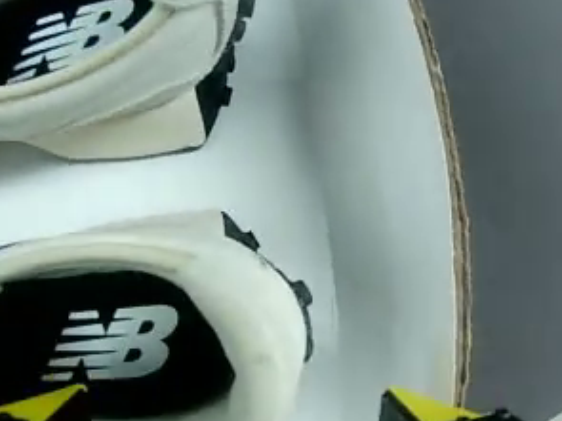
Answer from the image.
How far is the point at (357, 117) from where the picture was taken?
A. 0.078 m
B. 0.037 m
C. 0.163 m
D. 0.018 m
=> C.
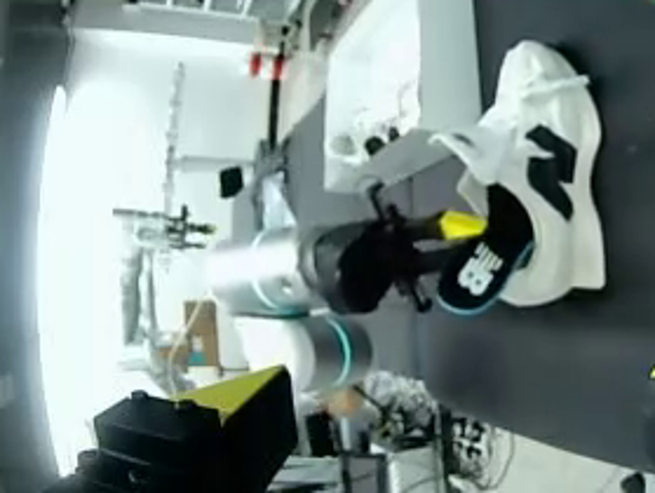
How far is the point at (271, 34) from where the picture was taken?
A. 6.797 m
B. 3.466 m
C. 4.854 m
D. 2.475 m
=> C.
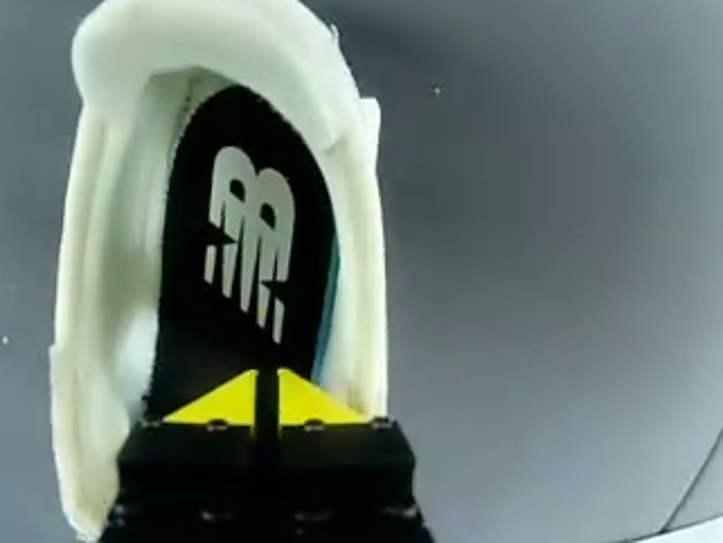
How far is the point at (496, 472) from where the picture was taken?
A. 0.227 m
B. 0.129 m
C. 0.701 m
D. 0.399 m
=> A.
